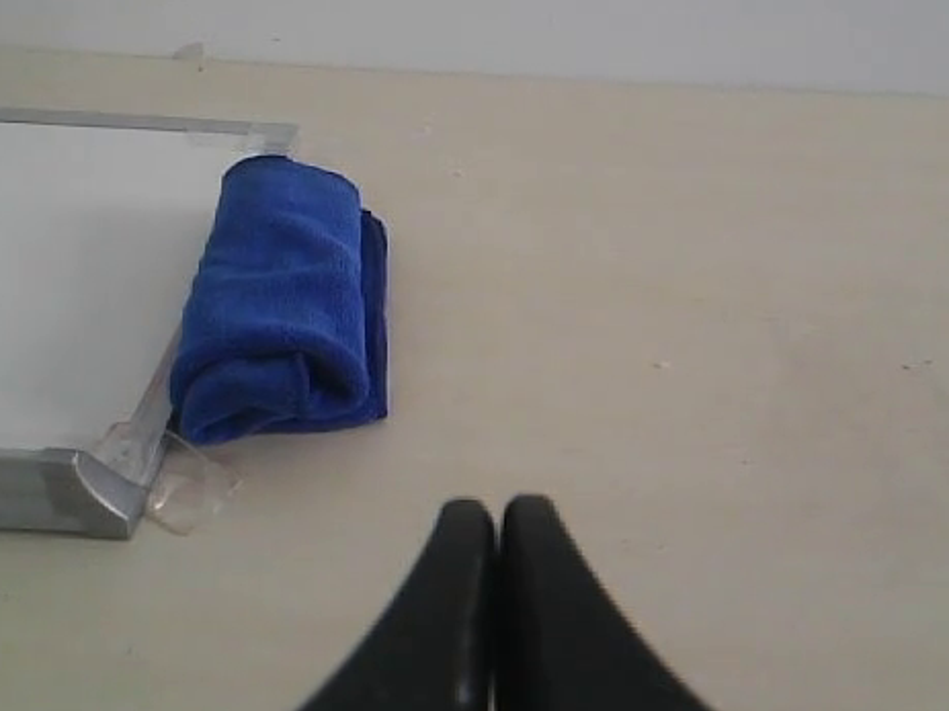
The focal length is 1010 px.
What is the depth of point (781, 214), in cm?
53.7
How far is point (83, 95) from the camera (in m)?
0.614
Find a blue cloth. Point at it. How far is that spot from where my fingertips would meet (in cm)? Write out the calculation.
Where the fingertips would meet: at (503, 568), depth ≈ 12.0 cm
Blue cloth: at (285, 326), depth ≈ 37.1 cm
Ahead = object depth - fingertip depth = 37.1 - 12.0 = 25.1 cm
Right of the fingertips ≈ -8.1 cm
Down from the fingertips ≈ -2.2 cm
Total distance = √(ahead² + right² + down²) = √(25.1² + (-8.1)² + (-2.2)²) = 26.5 cm
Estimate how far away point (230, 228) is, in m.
0.436
